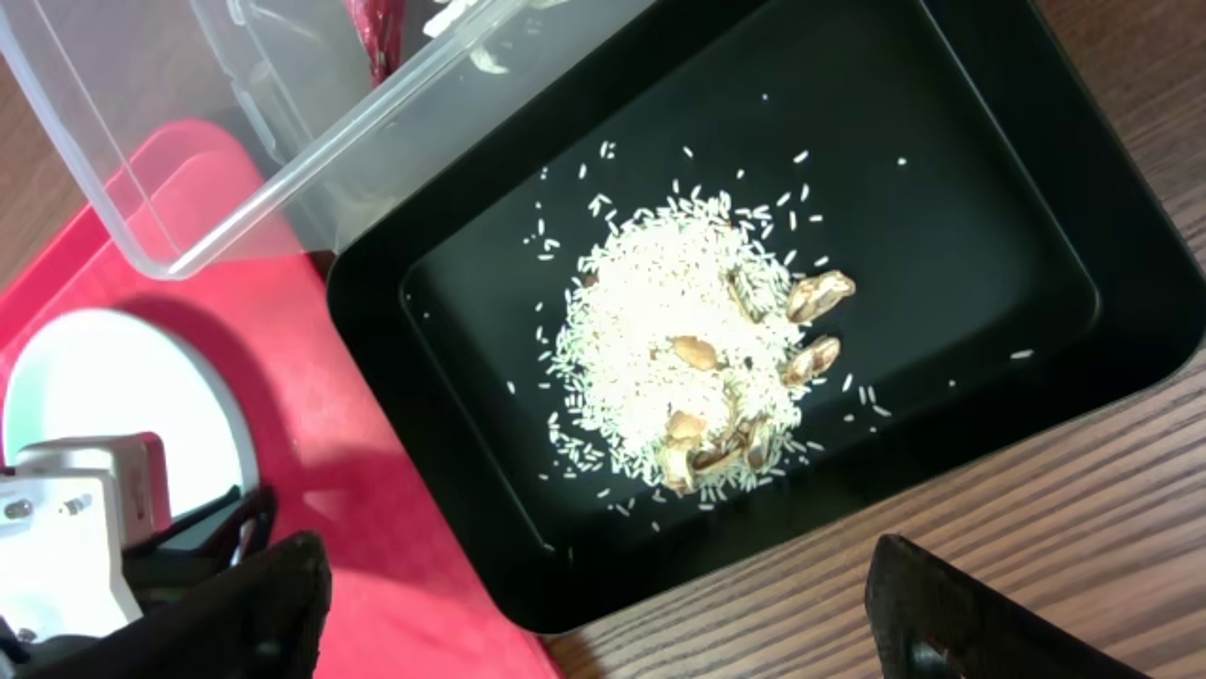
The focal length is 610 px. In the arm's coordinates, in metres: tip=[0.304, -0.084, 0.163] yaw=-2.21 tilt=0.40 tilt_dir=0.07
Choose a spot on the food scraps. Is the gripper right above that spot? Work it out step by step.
Food scraps: at (698, 359)
Spot straight below the gripper: (704, 374)
Gap right in the picture ≈ -0.003 m
Gap up in the picture ≈ 0.006 m
Picture right, in the arm's axes = (cos(yaw), sin(yaw)) = (cos(-2.21), sin(-2.21)) = (-0.597, -0.803)
Picture up, in the arm's axes = (-sin(yaw), cos(yaw)) = (0.803, -0.597)
Move = gap right · picture right + gap up · picture up = -0.003 · (-0.597, -0.803) + 0.006 · (0.803, -0.597) = (0.007, -0.001) m
Goal = tip + move = (0.304, -0.084) + (0.007, -0.001) = (0.311, -0.085) m
Length of the move = √(0.007² + (-0.001)²) = 0.007 m
Lined up (within 0.02 m)? 0.007 < 0.02, so yes
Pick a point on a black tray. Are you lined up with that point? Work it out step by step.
Black tray: at (1020, 246)
Spot straight below the gripper: (704, 374)
Gap right in the picture ≈ 0.111 m
Gap up in the picture ≈ 0.052 m
Picture right, in the arm's axes = (cos(yaw), sin(yaw)) = (cos(-2.21), sin(-2.21)) = (-0.597, -0.803)
Picture up, in the arm's axes = (-sin(yaw), cos(yaw)) = (0.803, -0.597)
Move = gap right · picture right + gap up · picture up = 0.111 · (-0.597, -0.803) + 0.052 · (0.803, -0.597) = (-0.025, -0.120) m
Goal = tip + move = (0.304, -0.084) + (-0.025, -0.120) = (0.279, -0.204) m
Length of the move = √((-0.025)² + (-0.120)²) = 0.123 m
Lined up (within 0.02 m)? 0.123 ≥ 0.02, so no
